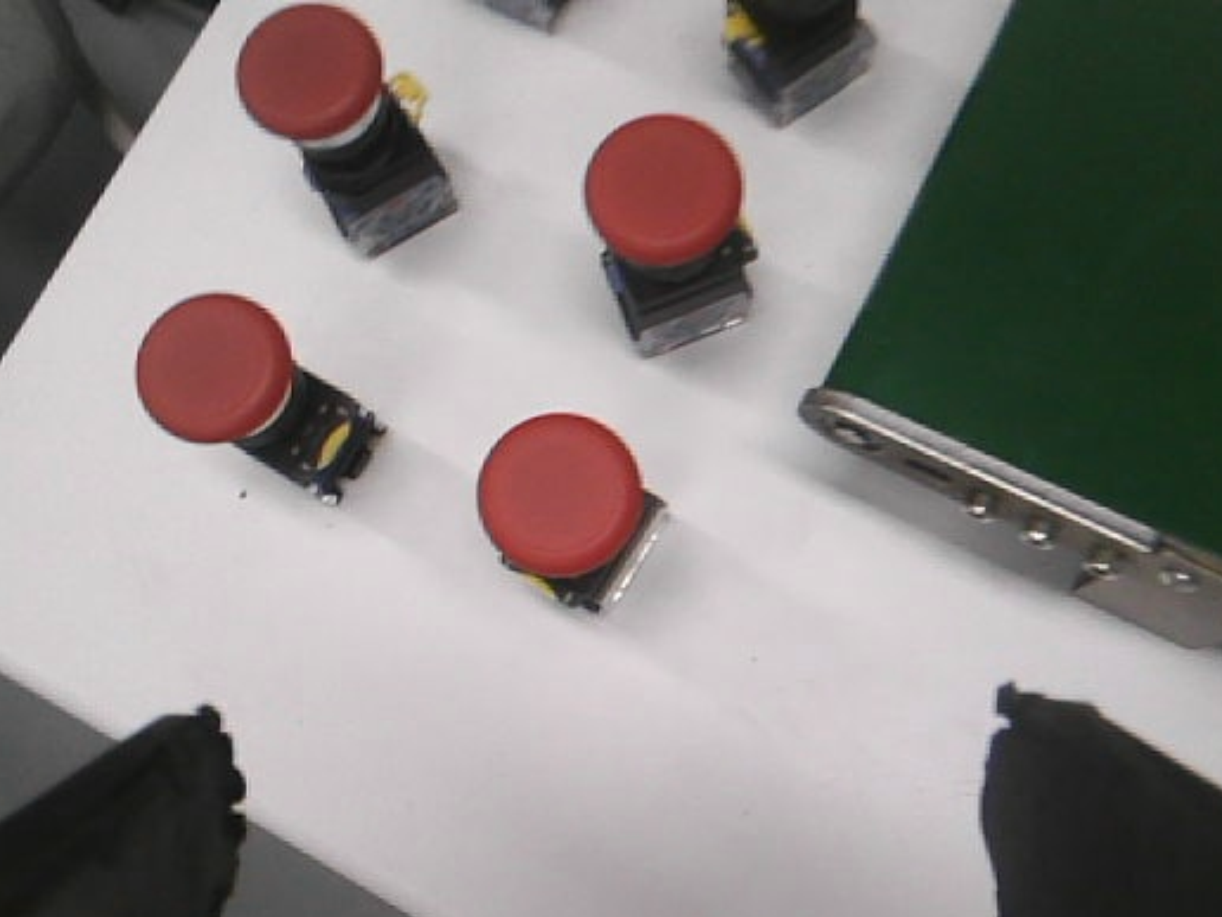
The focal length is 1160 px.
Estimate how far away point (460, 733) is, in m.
0.33
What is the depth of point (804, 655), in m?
0.32
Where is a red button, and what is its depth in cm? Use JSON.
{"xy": [562, 484], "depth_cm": 26.3}
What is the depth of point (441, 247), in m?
0.36
